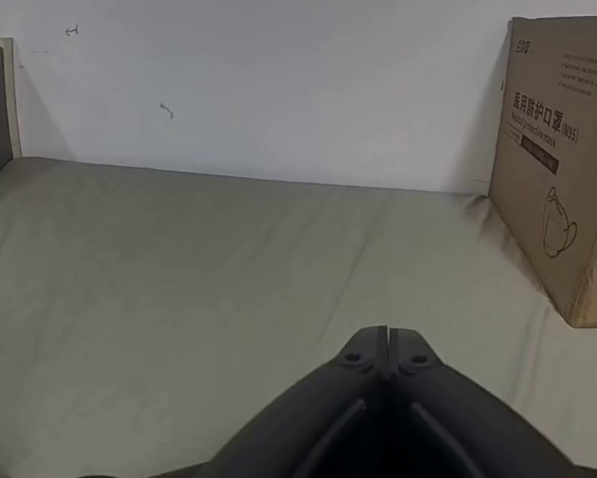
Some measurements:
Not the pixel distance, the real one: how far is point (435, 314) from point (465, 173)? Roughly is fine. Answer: 24 inches
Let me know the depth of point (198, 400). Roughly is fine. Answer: 19 inches
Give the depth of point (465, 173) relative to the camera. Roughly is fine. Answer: 44 inches
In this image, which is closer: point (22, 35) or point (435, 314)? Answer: point (435, 314)
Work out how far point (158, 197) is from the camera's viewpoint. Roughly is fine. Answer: 40 inches
